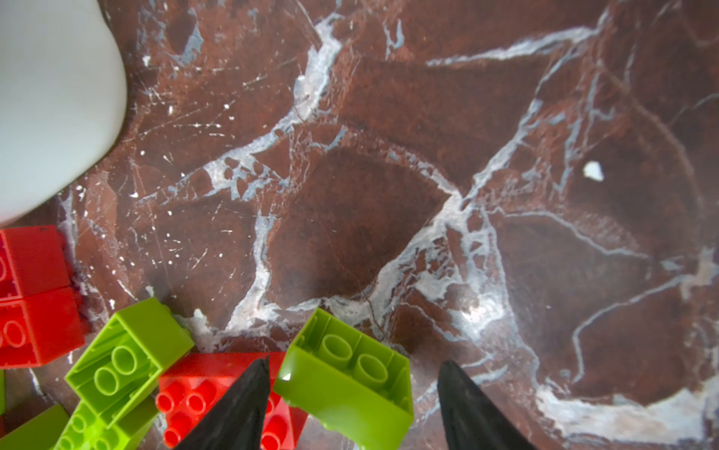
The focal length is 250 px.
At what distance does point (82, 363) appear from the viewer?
0.121m

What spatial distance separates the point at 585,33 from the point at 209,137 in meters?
0.156

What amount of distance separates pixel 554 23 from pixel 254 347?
7.08 inches

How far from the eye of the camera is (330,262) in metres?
0.117

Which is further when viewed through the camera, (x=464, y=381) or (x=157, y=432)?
(x=157, y=432)

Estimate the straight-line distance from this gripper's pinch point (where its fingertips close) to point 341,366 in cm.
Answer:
0.4

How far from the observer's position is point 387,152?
107 mm

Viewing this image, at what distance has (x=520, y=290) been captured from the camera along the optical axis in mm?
104

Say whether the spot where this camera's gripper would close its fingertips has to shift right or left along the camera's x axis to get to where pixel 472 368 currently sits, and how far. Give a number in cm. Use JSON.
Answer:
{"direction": "right", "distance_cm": 5.5}

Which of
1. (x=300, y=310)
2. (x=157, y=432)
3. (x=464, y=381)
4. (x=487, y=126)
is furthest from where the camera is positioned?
(x=157, y=432)

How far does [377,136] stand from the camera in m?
0.107

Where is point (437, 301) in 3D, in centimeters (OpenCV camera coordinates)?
(3.8, 3.0, 11.0)

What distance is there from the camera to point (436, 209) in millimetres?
106

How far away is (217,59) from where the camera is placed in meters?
0.115

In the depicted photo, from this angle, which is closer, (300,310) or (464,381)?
(464,381)

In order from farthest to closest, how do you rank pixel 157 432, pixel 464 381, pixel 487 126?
1. pixel 157 432
2. pixel 487 126
3. pixel 464 381

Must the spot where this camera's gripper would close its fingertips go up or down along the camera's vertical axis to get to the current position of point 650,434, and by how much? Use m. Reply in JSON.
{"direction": "down", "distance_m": 0.027}

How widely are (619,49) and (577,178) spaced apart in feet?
0.141

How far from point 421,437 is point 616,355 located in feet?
0.284

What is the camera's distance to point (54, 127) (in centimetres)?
9.6

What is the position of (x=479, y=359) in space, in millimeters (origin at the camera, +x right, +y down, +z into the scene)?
(56, 54, 109)

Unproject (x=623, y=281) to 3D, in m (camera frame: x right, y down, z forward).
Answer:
(0.105, 0.019, 0.097)

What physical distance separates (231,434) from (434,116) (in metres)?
0.118

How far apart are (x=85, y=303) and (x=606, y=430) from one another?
0.262m

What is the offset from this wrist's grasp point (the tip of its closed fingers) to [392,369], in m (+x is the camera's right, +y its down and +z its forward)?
(0.018, 0.002, 0.005)

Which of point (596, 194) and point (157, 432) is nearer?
point (596, 194)

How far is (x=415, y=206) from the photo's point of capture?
10.7 centimetres
